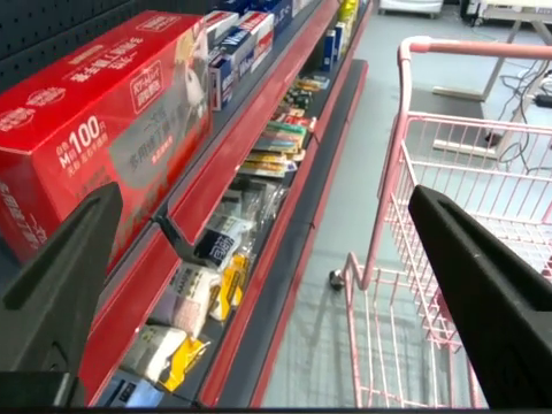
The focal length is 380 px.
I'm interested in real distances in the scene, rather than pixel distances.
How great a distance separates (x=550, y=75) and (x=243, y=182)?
2.665 meters

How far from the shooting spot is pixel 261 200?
0.885m

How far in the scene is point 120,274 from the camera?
0.270m

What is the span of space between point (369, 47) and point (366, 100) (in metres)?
0.746

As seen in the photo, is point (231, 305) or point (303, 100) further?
point (303, 100)

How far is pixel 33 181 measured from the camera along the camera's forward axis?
193 millimetres

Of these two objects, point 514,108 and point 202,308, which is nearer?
point 202,308

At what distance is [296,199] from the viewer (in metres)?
0.985

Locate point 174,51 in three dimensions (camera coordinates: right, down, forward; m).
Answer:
(-0.081, -0.123, 0.296)

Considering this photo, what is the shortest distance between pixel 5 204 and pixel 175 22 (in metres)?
0.206

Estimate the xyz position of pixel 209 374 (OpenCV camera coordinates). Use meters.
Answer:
(-0.111, 0.281, 0.626)

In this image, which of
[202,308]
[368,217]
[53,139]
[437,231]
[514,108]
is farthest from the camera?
[514,108]

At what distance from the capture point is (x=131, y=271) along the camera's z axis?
0.911 feet

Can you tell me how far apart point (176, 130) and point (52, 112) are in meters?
0.123

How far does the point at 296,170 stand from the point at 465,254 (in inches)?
36.54

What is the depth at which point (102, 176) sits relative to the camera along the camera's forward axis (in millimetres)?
237

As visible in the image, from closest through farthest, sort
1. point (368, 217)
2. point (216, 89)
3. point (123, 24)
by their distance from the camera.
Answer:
point (123, 24), point (216, 89), point (368, 217)

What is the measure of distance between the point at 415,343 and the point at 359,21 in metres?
1.423

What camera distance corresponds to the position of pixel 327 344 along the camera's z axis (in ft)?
3.946

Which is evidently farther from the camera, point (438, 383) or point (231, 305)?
point (438, 383)

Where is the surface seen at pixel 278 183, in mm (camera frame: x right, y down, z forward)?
(6, -58, 967)

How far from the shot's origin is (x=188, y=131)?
345mm

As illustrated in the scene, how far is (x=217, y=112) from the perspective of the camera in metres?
0.451
